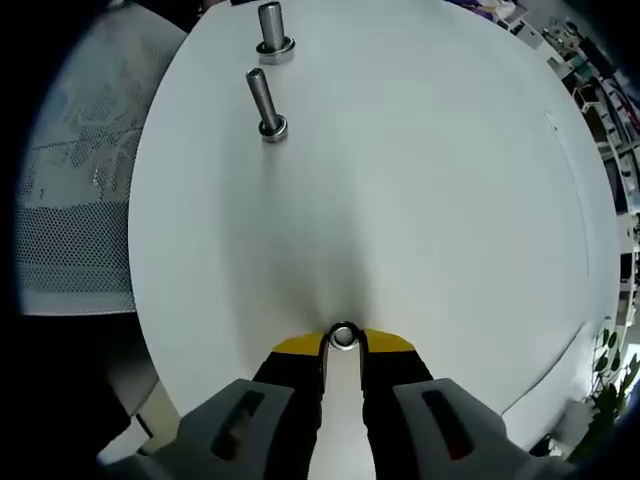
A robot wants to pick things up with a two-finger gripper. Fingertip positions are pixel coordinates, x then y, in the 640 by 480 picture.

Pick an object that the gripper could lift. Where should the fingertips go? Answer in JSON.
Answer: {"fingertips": [[265, 144], [268, 78]]}

